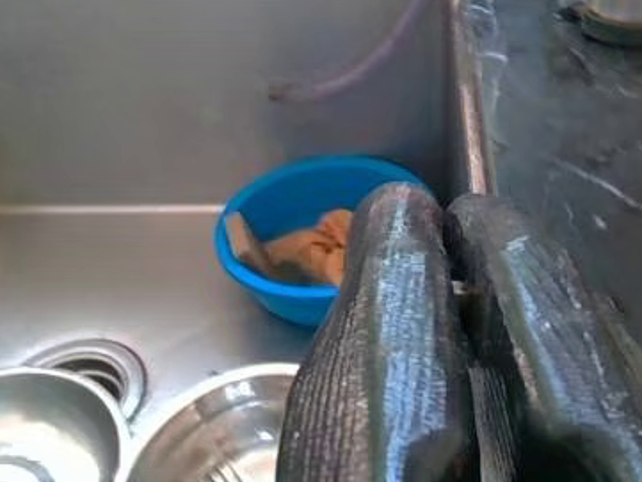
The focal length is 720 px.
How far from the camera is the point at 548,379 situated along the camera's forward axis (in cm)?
6.1

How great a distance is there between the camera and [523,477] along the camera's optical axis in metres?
0.064

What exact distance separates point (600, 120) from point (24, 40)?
0.456 meters

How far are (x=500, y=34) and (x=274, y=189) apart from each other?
0.892ft

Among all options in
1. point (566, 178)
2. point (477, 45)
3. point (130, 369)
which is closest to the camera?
point (566, 178)

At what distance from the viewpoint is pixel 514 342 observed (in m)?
0.066

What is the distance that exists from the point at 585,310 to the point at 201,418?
1.231ft

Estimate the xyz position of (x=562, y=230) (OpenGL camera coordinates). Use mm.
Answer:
(72, 3, -209)

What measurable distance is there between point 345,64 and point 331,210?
0.118 m

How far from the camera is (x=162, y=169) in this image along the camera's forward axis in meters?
0.613

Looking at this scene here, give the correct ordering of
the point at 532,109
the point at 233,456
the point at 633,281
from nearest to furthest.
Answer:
the point at 633,281, the point at 532,109, the point at 233,456

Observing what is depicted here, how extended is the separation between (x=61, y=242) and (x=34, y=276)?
1.60 inches

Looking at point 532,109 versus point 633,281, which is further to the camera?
point 532,109

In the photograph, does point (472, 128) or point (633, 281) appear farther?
point (472, 128)

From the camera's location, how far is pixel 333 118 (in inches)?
21.85

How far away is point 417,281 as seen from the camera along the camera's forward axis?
0.232ft

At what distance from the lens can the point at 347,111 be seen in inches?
21.61

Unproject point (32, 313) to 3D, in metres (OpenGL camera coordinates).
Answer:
(-0.222, -0.054, -0.568)

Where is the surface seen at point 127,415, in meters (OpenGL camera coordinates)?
(-0.124, -0.110, -0.475)

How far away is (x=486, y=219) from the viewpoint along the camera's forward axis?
0.273 ft

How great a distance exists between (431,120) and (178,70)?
20.0 cm

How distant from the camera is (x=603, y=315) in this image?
0.068m

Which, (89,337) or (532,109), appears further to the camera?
(89,337)
